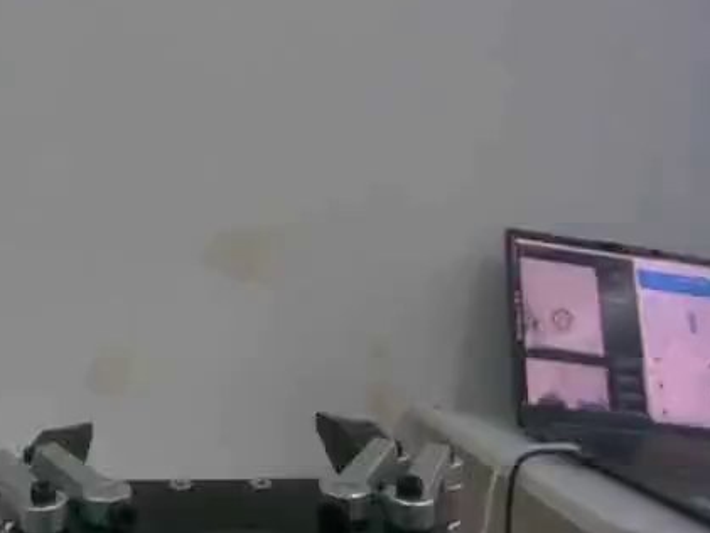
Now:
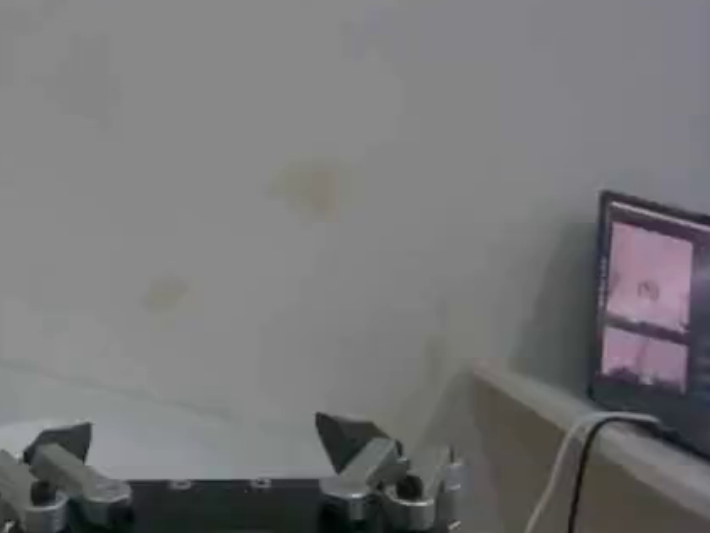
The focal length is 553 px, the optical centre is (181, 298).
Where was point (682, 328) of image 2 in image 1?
[599, 350]
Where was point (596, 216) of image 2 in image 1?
[503, 253]
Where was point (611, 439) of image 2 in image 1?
[531, 473]
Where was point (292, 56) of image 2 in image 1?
[201, 136]
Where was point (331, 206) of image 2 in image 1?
[256, 270]
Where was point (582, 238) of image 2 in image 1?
[495, 275]
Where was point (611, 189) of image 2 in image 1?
[514, 227]
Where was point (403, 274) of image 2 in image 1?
[334, 326]
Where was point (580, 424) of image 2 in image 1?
[506, 460]
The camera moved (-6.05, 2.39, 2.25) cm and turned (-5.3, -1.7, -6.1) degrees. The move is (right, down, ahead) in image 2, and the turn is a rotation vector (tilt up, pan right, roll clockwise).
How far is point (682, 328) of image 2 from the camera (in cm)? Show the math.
Match in image 1: (599, 350)
Lens distortion: too large to triangulate
Estimated depth: about 63.5 cm
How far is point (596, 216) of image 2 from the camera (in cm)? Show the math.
Match in image 1: (503, 253)
Lens distortion: too large to triangulate
Estimated depth: about 68.0 cm
